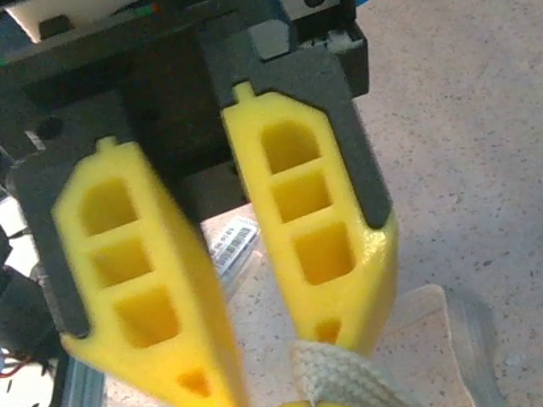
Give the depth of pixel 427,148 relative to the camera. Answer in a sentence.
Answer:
Looking through the camera, pixel 427,148 is about 39.3 cm away.
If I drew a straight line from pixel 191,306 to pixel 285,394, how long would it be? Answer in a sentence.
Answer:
The straight-line distance between pixel 191,306 and pixel 285,394 is 24.0 cm.
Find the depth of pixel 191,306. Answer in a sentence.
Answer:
Seen from the camera, pixel 191,306 lies at a depth of 9.8 cm.
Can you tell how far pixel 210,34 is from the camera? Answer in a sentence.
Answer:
The scene depth at pixel 210,34 is 11.7 cm.
